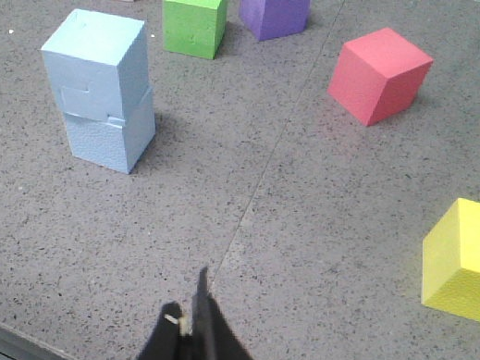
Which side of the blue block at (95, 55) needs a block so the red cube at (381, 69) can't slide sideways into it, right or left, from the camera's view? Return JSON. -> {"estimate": "right"}
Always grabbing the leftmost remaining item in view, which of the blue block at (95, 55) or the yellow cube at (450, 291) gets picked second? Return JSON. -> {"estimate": "the yellow cube"}
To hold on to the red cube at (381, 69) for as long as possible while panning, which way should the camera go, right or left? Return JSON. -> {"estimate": "right"}
